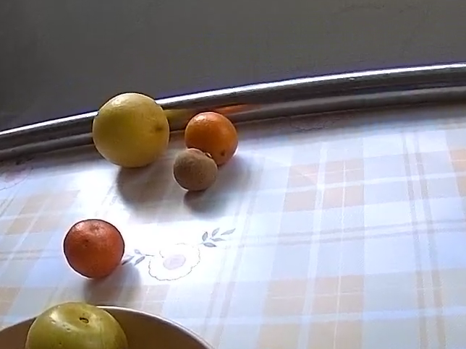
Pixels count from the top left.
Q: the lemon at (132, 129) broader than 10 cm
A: nope
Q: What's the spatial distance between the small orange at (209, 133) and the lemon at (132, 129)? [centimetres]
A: about 5.7 cm
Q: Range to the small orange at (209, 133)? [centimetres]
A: about 35.9 cm
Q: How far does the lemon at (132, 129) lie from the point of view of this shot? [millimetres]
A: about 378 mm
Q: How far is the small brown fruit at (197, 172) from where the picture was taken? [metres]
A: about 0.346 m
